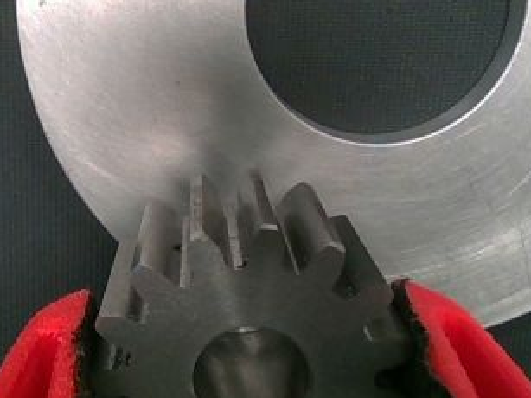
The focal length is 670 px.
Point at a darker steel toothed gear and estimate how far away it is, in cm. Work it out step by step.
Position in the image: (246, 322)
Edge pixels: (100, 333), (407, 354)
Size in pixels = √((407 − 100)² + (354 − 333)²) = 308 px
Actual size ≈ 3.9 cm
Distance = focal length × actual size / size in pixels = 670 × 3.9 / 308 = 8.5 cm
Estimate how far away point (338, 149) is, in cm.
13.2
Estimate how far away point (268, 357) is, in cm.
9.1
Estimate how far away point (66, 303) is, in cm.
8.9
